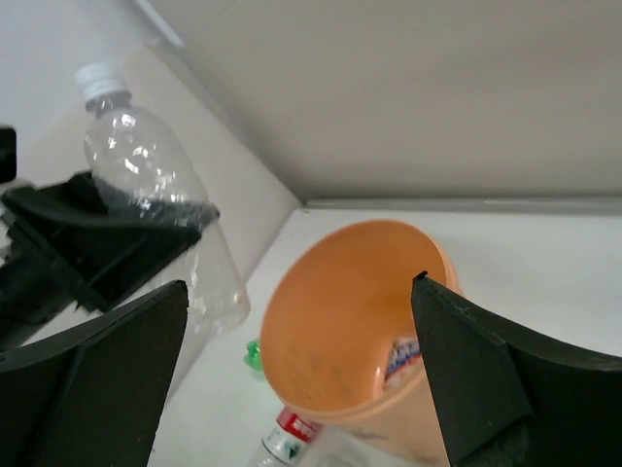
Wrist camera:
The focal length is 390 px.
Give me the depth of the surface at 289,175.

About 1.082 m.

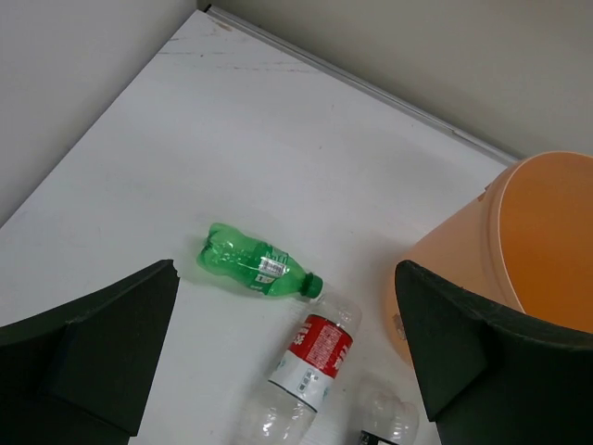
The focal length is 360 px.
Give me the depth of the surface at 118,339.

About 0.103 m.

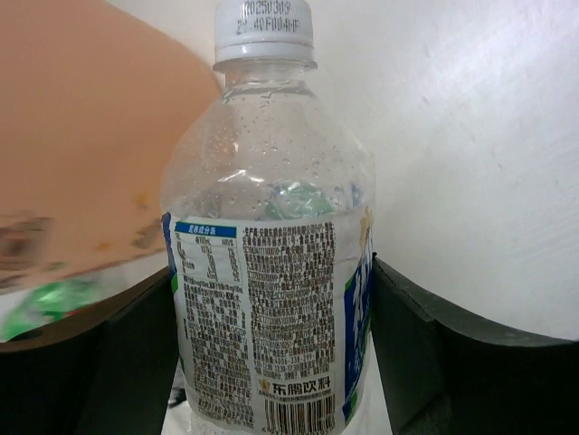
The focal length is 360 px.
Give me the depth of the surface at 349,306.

About 0.109 m.

